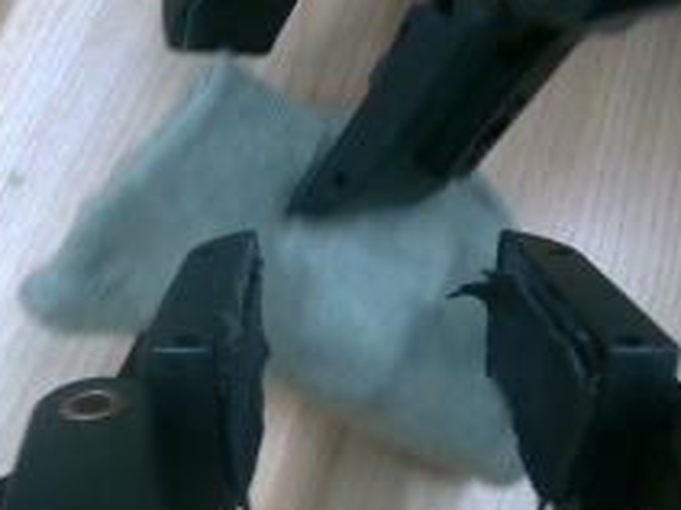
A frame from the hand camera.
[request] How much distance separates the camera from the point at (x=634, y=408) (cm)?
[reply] 7.2 centimeters.
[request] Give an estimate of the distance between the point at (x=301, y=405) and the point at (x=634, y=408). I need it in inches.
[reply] About 2.7 inches apart.
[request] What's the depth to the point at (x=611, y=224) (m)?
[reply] About 0.145 meters from the camera.
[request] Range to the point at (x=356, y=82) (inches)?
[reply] Maybe 5.9 inches.
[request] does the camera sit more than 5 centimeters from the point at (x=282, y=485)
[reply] Yes
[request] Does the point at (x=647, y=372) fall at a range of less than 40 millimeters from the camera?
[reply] No
